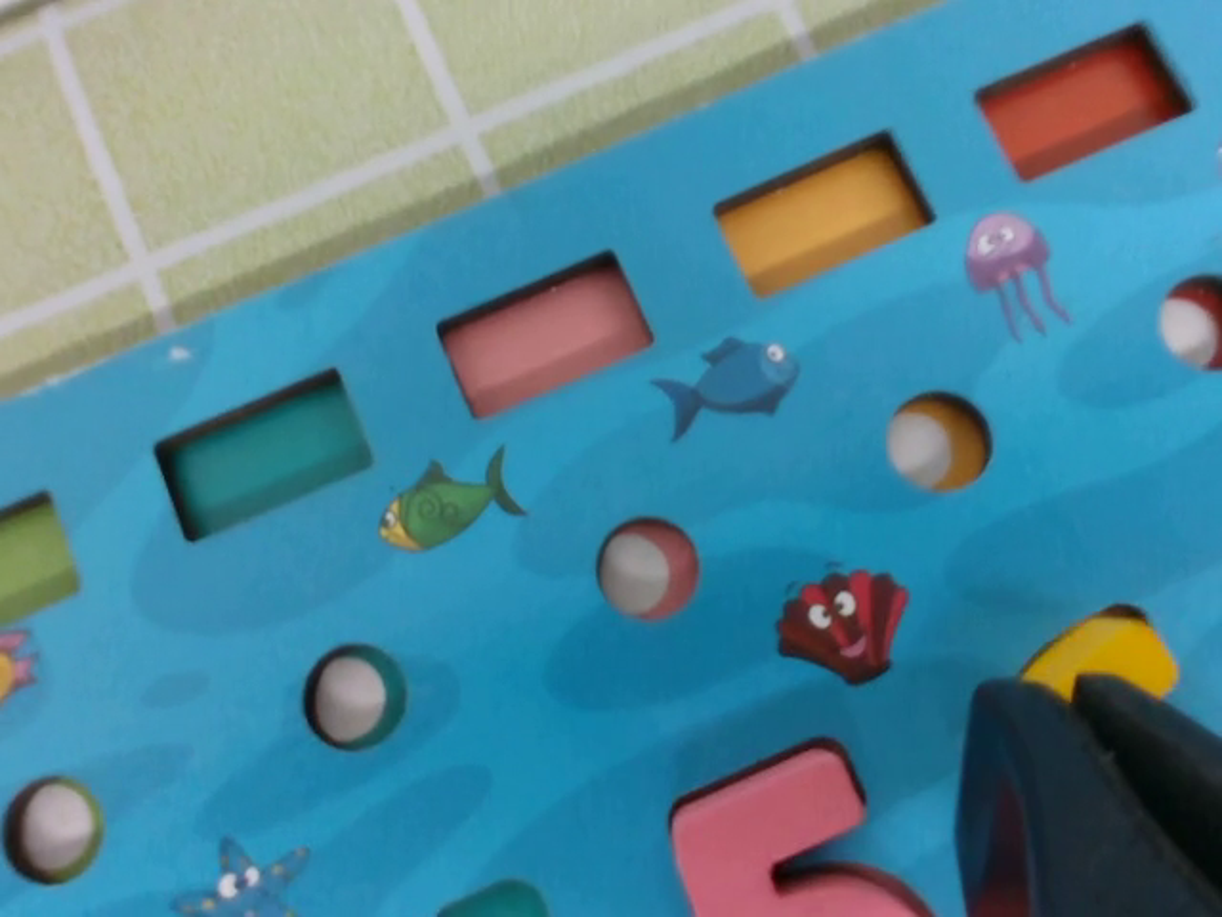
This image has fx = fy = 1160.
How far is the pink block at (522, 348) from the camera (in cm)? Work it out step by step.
True span ≈ 2.7 cm
Edge pixels: (456, 376), (636, 301)
Span in pixels = √((636 − 456)² + (376 − 301)²) = 195 px
Depth = focal length × true span / span in pixels = 1160 × 2.7 / 195 = 16.1 cm
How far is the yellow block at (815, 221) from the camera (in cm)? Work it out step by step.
True span ≈ 2.6 cm
Edge pixels: (736, 257), (907, 181)
Span in pixels = √((907 − 736)² + (257 − 181)²) = 187 px
Depth = focal length × true span / span in pixels = 1160 × 2.6 / 187 = 16.1 cm
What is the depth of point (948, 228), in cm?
15.5
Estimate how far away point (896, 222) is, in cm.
16.0
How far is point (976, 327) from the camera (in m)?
0.152
